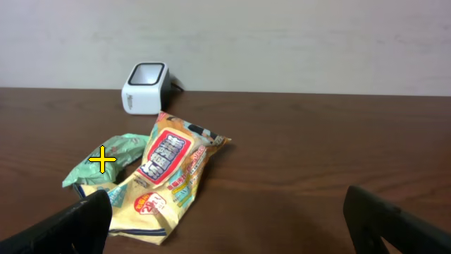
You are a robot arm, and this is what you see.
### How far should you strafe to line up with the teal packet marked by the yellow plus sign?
About 16.9 centimeters to the left, I think.

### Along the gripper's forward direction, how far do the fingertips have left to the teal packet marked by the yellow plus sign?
Estimated 19.5 centimeters.

